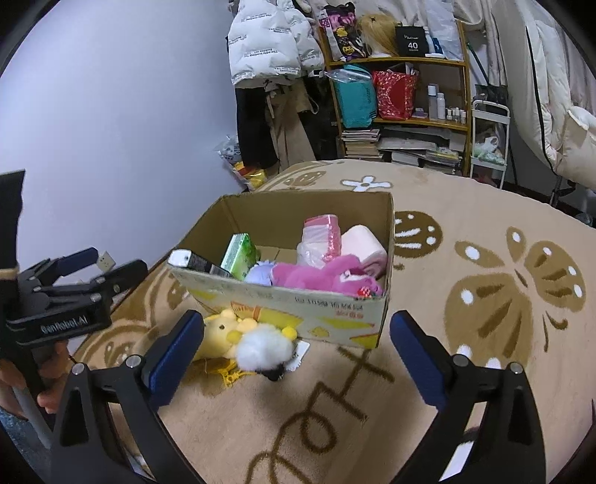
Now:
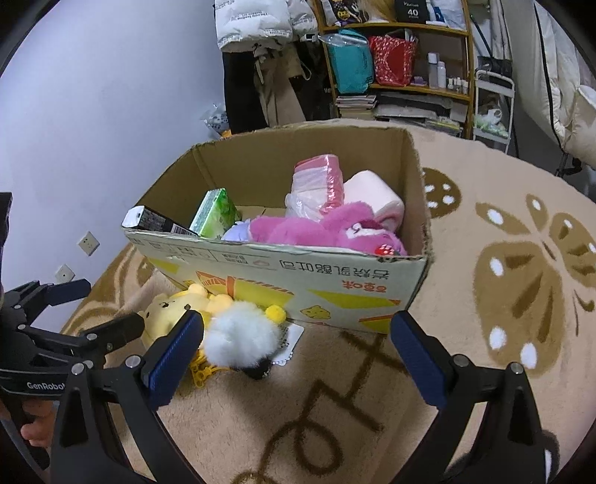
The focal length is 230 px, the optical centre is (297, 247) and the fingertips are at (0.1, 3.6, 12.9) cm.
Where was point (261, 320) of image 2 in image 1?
[279, 337]
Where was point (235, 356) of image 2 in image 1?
[258, 364]
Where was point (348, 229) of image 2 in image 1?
[341, 275]
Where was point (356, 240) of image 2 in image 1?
[345, 284]
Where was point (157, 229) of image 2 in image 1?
[201, 270]
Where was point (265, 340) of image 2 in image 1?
[281, 352]
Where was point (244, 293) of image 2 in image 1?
[266, 317]
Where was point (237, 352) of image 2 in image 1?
[260, 361]
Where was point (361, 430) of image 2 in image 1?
[350, 419]
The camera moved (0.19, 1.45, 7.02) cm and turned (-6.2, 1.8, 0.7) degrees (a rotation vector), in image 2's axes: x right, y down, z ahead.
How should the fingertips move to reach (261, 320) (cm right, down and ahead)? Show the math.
In image 1: (279, 337)
Lens distortion: too large to triangulate
Depth ≈ 16.1 cm
Right of the camera ≈ -2.6 cm
Down from the camera ≈ 5.4 cm
From the fingertips = (right, down, depth) - fingertips = (-2.6, 5.4, 16.1) - (0.1, 3.6, 12.9) = (-2.7, 1.8, 3.2) cm
Between the fingers? no
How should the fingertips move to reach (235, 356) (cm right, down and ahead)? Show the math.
In image 1: (258, 364)
Lens distortion: too large to triangulate
Depth ≈ 14.1 cm
Right of the camera ≈ -4.2 cm
Down from the camera ≈ 7.5 cm
From the fingertips = (right, down, depth) - fingertips = (-4.2, 7.5, 14.1) - (0.1, 3.6, 12.9) = (-4.3, 3.9, 1.2) cm
Between the fingers? no
